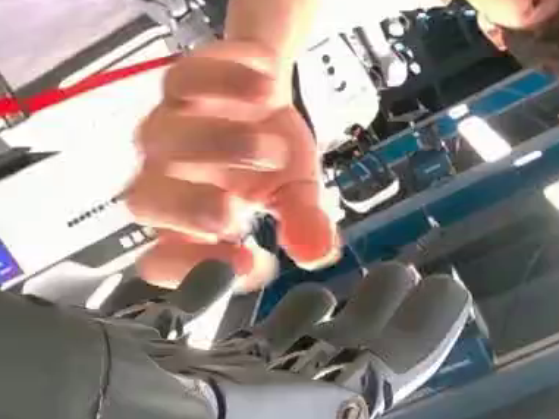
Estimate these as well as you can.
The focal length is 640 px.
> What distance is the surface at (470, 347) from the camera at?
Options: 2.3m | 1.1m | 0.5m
2.3m
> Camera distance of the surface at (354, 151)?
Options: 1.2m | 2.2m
2.2m
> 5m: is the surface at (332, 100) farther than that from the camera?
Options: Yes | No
No
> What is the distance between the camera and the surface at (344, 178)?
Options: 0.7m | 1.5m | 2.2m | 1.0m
2.2m
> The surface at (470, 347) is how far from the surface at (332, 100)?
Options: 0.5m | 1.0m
1.0m
